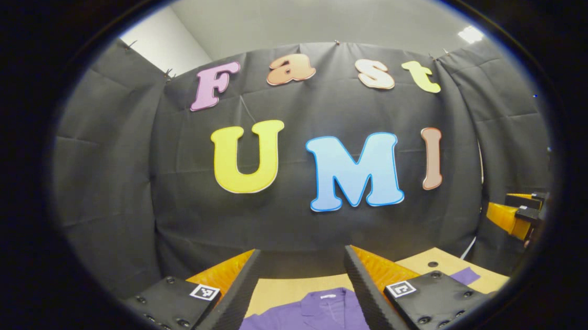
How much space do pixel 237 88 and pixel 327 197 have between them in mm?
780

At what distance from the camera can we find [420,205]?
623 millimetres

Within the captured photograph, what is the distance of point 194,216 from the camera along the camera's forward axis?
0.703 meters

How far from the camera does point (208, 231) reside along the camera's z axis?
2.273ft

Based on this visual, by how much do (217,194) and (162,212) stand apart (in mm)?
429

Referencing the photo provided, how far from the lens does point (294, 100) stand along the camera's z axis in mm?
766

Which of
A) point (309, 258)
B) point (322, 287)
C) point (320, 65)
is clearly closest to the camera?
point (322, 287)

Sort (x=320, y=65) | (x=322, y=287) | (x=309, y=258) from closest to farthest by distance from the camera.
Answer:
(x=322, y=287)
(x=309, y=258)
(x=320, y=65)

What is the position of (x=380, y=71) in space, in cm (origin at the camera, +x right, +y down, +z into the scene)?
(50.0, -64.9, 76.3)

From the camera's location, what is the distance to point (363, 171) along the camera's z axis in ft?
2.175

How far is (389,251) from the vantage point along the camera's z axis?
2.014 ft

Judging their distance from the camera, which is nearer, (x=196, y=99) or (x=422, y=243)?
(x=422, y=243)

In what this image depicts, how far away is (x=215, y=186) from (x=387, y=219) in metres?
0.801

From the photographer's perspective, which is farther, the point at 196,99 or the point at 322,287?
the point at 196,99

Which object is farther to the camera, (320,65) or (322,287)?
(320,65)

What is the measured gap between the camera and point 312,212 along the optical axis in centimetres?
66.4

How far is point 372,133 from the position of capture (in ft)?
2.339

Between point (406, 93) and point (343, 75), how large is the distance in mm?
378

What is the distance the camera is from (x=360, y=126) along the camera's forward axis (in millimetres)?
723

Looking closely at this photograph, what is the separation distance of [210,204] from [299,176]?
0.449 meters

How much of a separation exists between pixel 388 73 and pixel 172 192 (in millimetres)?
1442

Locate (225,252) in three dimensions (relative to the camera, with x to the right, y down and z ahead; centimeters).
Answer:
(-34.9, 48.4, 67.7)

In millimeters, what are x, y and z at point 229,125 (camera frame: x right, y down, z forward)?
(-315, -226, 766)
